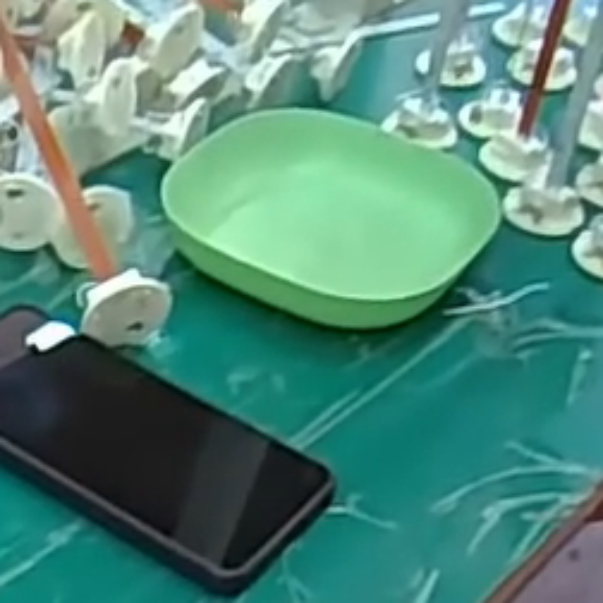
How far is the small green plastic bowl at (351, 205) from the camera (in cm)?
68.5
